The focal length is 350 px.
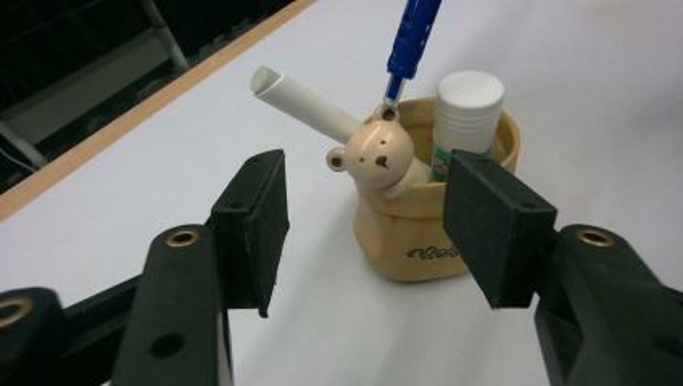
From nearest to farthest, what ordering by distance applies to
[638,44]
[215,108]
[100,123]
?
[638,44] < [215,108] < [100,123]

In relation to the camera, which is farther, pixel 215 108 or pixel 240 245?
pixel 215 108

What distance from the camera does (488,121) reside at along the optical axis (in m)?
0.14

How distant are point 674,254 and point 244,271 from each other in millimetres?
218

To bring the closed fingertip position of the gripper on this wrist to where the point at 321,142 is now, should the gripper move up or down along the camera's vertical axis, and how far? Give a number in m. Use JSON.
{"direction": "up", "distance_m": 0.040}

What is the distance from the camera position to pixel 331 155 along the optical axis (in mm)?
145

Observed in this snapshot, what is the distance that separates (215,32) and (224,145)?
7.788ft

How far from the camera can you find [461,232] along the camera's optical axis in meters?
0.10

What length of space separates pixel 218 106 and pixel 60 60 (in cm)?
185.6

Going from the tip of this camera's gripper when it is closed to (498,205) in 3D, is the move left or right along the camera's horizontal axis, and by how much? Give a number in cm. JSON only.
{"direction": "right", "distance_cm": 3.2}

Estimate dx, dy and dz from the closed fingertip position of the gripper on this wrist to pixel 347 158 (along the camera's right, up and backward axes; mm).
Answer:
(-2, 9, -33)

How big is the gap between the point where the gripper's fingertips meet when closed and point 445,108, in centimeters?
5.6

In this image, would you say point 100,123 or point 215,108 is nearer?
point 215,108

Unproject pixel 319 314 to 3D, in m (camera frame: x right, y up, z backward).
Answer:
(-0.012, -0.069, -0.199)

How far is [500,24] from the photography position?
0.39 metres

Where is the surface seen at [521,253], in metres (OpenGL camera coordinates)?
(0.040, -0.013, -0.078)

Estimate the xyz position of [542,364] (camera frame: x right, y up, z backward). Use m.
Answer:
(0.091, -0.078, -0.158)

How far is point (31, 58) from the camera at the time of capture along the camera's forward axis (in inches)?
62.77

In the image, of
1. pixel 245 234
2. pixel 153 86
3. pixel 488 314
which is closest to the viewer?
pixel 245 234

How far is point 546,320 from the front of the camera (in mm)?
74

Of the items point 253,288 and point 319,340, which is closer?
point 253,288

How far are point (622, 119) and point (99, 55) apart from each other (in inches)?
87.84

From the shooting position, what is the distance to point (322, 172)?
281 mm

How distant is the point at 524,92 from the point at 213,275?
31.2 centimetres

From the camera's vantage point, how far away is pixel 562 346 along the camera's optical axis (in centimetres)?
6.8

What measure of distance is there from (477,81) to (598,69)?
236mm

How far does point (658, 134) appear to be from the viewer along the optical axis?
235 millimetres
